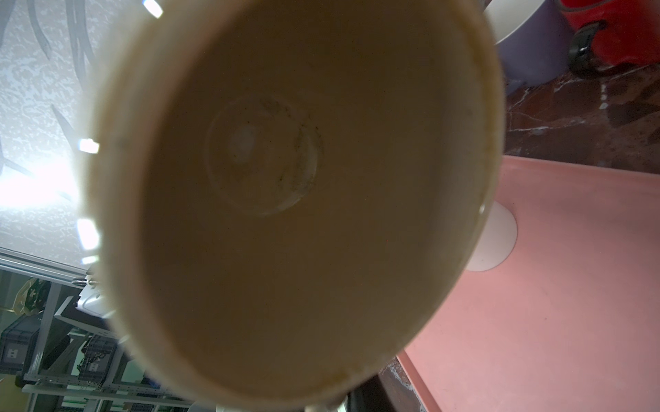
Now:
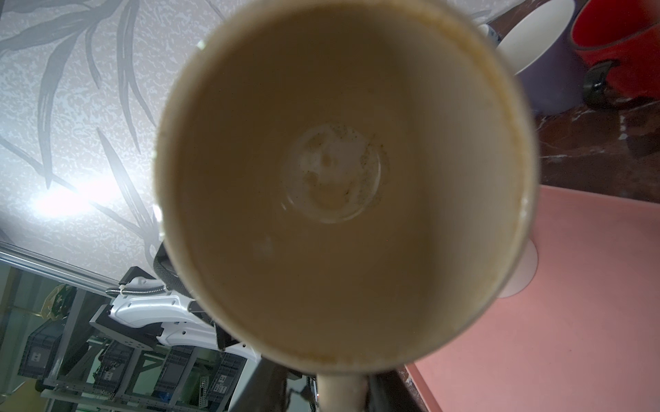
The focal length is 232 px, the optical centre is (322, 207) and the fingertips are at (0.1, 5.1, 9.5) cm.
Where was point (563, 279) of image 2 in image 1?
[540, 250]
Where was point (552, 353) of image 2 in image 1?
[528, 323]
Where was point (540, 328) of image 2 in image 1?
[517, 299]
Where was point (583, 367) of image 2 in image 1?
[557, 334]
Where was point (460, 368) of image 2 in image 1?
[442, 341]
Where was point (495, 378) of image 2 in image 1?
[475, 349]
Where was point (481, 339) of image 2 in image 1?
[462, 313]
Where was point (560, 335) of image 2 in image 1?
[536, 305]
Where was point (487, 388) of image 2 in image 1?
[467, 359]
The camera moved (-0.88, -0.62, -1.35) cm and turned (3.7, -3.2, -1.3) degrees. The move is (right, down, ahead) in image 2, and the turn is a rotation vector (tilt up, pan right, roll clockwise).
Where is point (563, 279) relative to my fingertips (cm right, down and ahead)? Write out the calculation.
In image 1: (540, 250)
Lens distortion: small
With the camera's turn undone = (540, 250) rotated by (-3.7, 3.2, 1.3) degrees = (568, 274)
Disparity in x = 568 - 563 = 5 px, too small to triangulate
Estimated depth ≈ 21.6 cm
Right of the camera ≈ 22.5 cm
Down from the camera ≈ 6.3 cm
From the fingertips = (right, down, depth) - fingertips = (22.5, 6.3, 21.6) - (0.1, 5.1, 9.5) = (22.4, 1.2, 12.1) cm
If I closed now, would that point be between the fingertips? no
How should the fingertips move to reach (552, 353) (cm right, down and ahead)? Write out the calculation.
In image 1: (528, 323)
Lens distortion: small
With the camera's turn undone = (528, 323) rotated by (-3.7, 3.2, 1.3) degrees = (558, 355)
Disparity in x = 558 - 552 = 6 px, too small to triangulate
Estimated depth ≈ 20.3 cm
Right of the camera ≈ 20.3 cm
Down from the camera ≈ 12.0 cm
From the fingertips = (right, down, depth) - fingertips = (20.3, 12.0, 20.3) - (0.1, 5.1, 9.5) = (20.2, 6.9, 10.8) cm
If I closed now, would that point be between the fingertips? no
